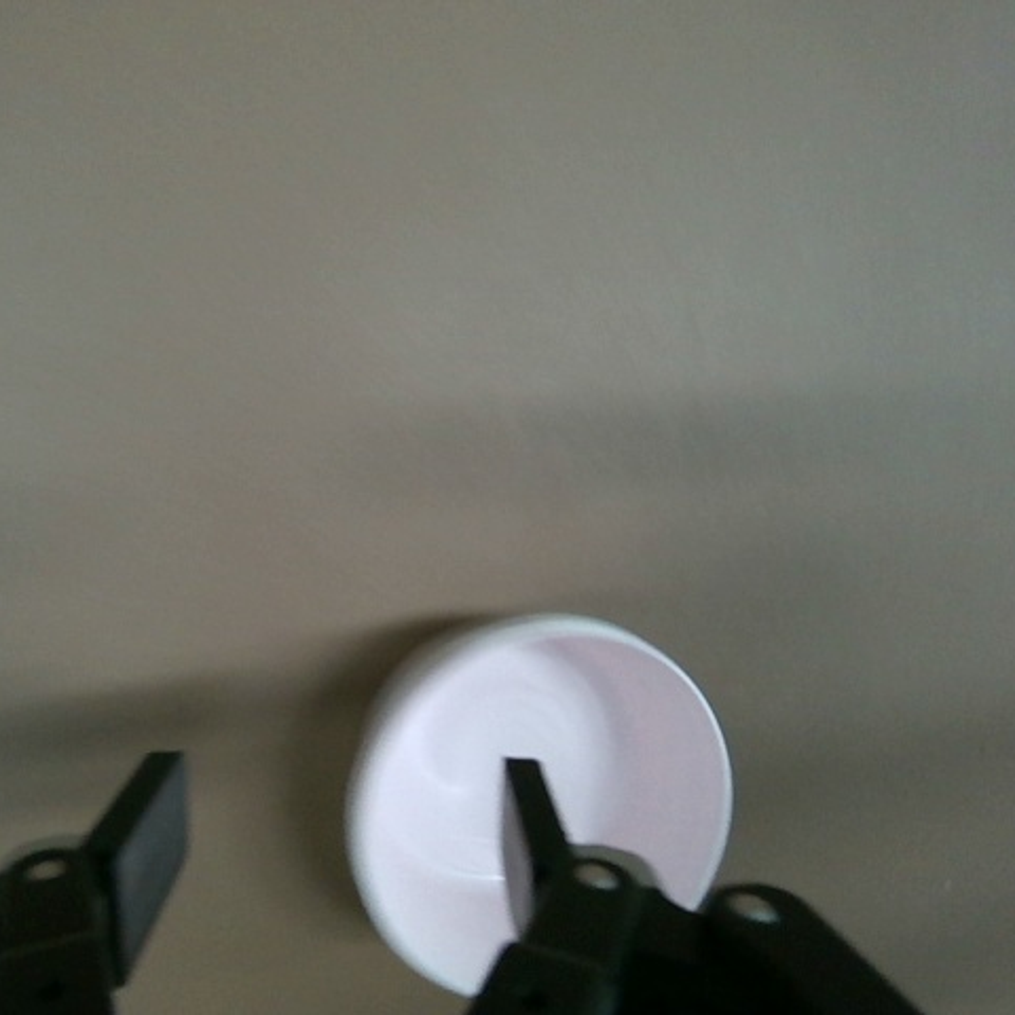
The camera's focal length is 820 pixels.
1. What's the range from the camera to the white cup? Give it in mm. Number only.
272
